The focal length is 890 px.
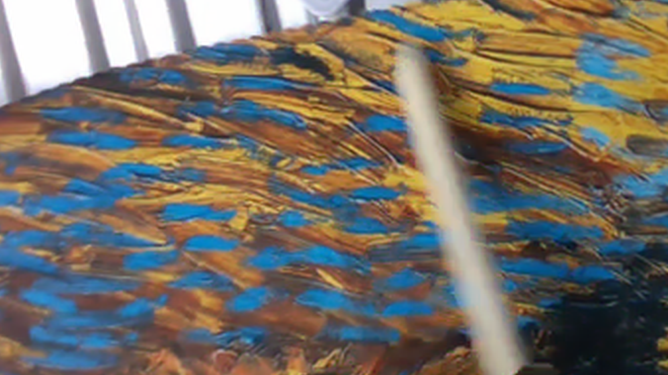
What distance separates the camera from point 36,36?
0.416 m

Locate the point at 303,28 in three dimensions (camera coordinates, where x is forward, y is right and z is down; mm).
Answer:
(403, -14, -72)

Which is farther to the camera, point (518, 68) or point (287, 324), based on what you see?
point (287, 324)

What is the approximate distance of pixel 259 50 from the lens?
0.406 meters

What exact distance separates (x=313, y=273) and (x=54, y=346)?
124 mm

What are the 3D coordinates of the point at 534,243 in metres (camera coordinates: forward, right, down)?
(0.411, 0.093, 0.027)

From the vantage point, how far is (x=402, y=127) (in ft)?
1.337

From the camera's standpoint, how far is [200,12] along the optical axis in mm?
408

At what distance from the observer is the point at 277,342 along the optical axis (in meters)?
0.429

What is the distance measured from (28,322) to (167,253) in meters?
0.071

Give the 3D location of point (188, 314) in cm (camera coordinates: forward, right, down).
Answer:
(43.1, -6.7, 5.9)

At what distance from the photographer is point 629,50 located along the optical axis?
15.46 inches

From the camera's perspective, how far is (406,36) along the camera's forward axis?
15.76 inches

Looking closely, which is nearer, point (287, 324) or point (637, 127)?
point (637, 127)

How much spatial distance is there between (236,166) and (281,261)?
0.160 feet

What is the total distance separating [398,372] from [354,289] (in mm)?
45

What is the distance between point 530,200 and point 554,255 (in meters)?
0.029

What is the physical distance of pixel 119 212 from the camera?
425 millimetres

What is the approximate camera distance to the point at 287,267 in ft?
1.384

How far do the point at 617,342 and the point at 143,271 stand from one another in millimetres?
224
